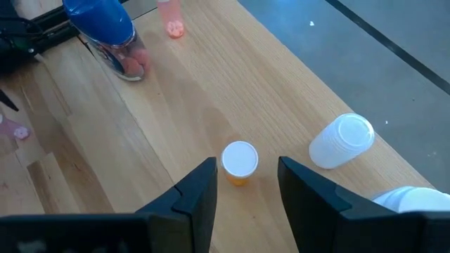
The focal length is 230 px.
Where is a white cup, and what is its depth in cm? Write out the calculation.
Pixel: (342, 139)
Edge pixels: (330, 123), (351, 159)
Size in the image = √((351 - 330)² + (159 - 123)²) = 42 px
Physical size ≈ 3.3 cm
Distance = focal length × physical size / size in the image = 230 × 3.3 / 42 = 18.1 cm
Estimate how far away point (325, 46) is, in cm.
152.9
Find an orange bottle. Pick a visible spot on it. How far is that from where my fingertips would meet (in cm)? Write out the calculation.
Where the fingertips would meet: at (251, 166), depth ≈ 10.9 cm
Orange bottle: at (239, 161), depth ≈ 16.3 cm
Ahead = object depth - fingertip depth = 16.3 - 10.9 = 5.4 cm
Right of the fingertips ≈ -0.3 cm
Down from the fingertips ≈ 0.6 cm
Total distance = √(ahead² + right² + down²) = √(5.4² + (-0.3)² + 0.6²) = 5.4 cm
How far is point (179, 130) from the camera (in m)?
0.238
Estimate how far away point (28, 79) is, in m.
0.438
